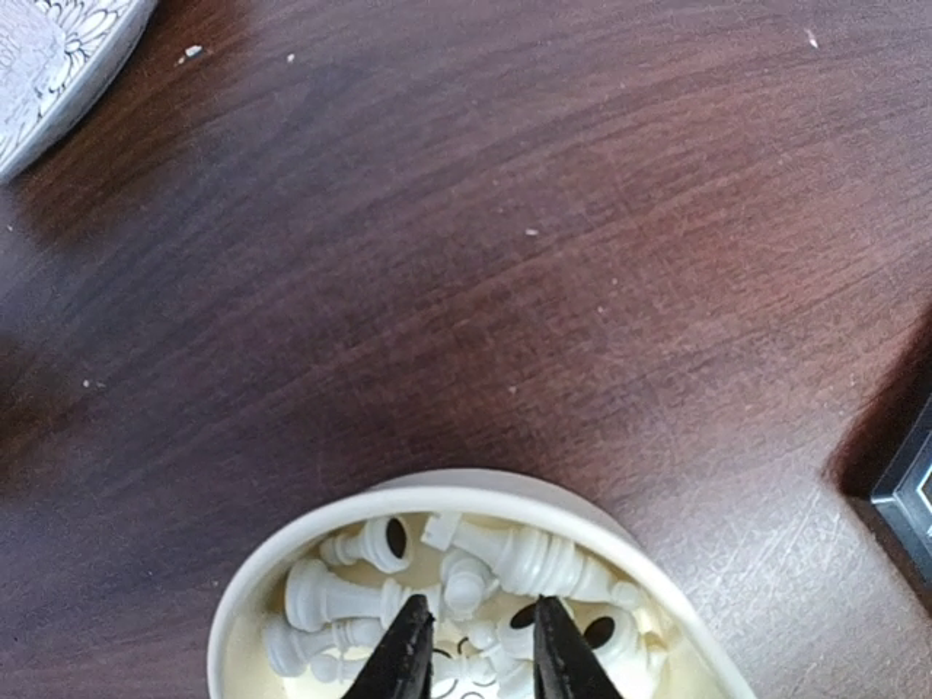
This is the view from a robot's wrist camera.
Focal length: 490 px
Input: Let me know the depth of the white chessman at (322, 597).
Output: Approximately 109 mm.
Input: Let me know the depth of the plain white cup at (418, 494).
Output: Approximately 95 mm.
Input: lateral/vertical alignment correction for the plain white cup at (418, 494)
Output: 13 mm left, 23 mm up.
Input: Which way is the white chessman at (322, 597) from the fingertips, left or right, and how far?
Output: 41 mm left.
